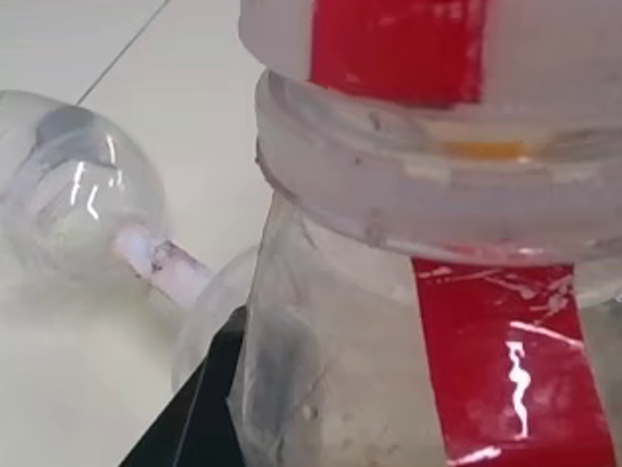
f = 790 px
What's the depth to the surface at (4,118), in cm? Around 29.5 cm.
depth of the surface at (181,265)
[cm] 25.4 cm, roughly.
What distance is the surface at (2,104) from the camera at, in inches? Close to 11.9 in.
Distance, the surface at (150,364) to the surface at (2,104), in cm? My estimate is 11.2 cm.
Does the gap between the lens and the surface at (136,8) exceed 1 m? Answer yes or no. no
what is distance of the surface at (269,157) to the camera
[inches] The depth is 2.6 in.
